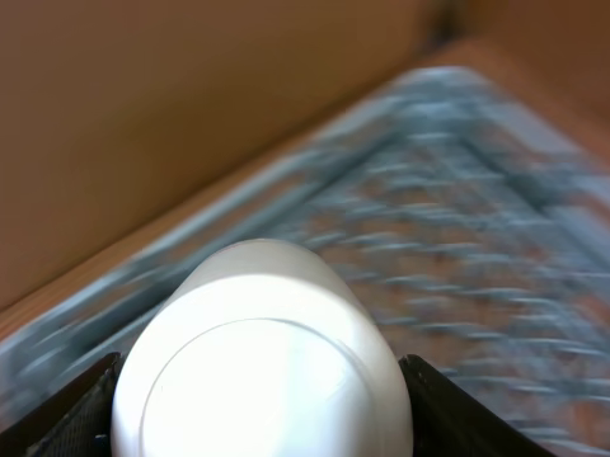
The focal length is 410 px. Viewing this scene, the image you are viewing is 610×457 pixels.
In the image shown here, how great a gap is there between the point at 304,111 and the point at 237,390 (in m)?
0.436

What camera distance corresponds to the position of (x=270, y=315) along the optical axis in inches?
3.01

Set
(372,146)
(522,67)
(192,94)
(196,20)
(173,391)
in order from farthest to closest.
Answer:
1. (522,67)
2. (372,146)
3. (192,94)
4. (196,20)
5. (173,391)

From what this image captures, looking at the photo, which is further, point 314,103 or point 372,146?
point 314,103

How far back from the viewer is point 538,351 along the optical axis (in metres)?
0.339

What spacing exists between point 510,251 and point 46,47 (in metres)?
0.393

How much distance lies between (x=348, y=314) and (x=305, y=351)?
11 millimetres

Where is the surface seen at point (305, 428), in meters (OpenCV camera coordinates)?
(0.000, 0.034, 0.071)

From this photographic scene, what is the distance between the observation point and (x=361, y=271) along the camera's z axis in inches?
15.01

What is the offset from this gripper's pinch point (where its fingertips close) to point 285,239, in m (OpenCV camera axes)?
(-0.009, -0.024, 0.299)

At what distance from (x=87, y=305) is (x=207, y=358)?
1.038ft

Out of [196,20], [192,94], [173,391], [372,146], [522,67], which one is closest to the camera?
[173,391]

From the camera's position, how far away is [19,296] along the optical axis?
42.8cm

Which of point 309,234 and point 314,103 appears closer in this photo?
point 309,234

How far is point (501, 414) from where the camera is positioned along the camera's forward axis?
12.83 inches

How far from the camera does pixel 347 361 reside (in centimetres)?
7.6

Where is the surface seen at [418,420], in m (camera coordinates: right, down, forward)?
(0.022, 0.037, 0.083)

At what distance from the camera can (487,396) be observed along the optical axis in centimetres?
33.1

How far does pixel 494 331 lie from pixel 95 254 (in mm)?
401

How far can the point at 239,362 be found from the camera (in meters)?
0.073

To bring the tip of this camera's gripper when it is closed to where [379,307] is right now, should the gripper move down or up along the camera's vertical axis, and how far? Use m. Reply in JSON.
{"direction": "down", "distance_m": 0.035}

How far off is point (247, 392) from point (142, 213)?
1.338ft

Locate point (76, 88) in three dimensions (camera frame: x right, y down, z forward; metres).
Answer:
(-0.176, -0.109, 0.300)

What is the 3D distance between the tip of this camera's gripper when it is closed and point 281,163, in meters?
0.294

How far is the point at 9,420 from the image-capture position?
0.308m

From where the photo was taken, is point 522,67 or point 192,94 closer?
point 192,94

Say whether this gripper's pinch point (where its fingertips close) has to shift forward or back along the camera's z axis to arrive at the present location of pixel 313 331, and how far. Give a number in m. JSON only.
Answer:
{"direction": "back", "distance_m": 0.018}
